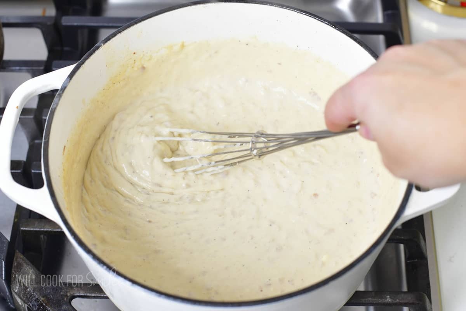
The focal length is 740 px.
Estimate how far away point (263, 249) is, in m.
0.437
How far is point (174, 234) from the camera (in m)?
0.444
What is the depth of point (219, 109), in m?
0.497
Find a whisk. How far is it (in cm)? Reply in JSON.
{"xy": [242, 147], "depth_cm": 47.0}
